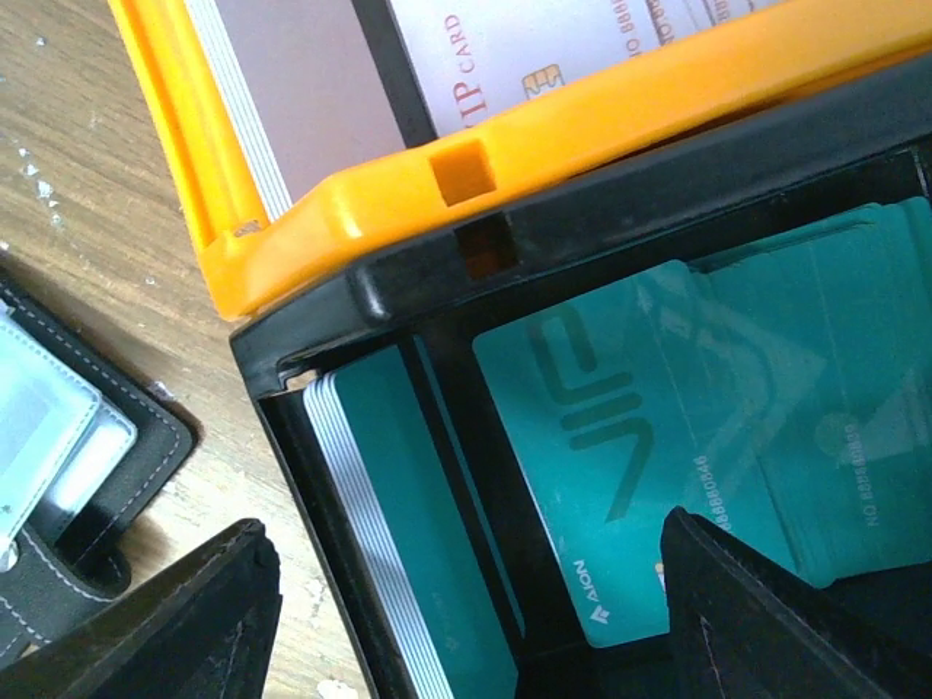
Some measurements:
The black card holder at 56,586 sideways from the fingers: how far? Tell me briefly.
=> I'd say 4.1 inches to the left.
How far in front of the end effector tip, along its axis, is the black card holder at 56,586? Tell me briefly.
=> About 1.2 inches, forward only.
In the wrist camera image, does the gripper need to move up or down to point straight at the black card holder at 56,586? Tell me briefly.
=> Go down to aim at the black card holder at 56,586.
